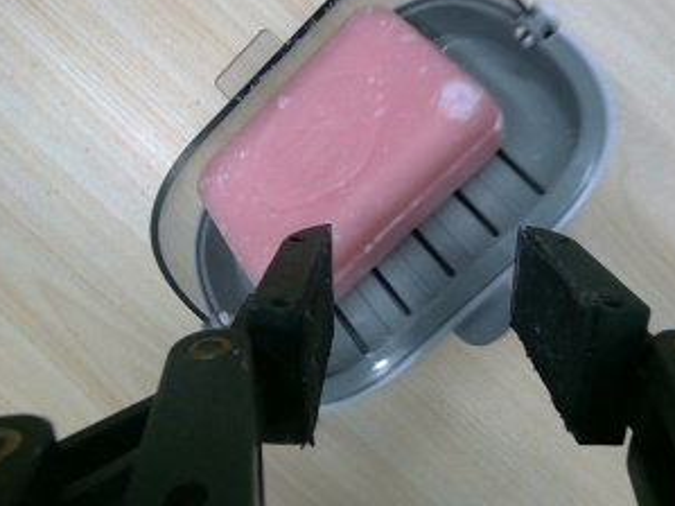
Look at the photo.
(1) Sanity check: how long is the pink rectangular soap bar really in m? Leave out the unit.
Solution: 0.094
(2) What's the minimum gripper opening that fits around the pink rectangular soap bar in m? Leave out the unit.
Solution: 0.063
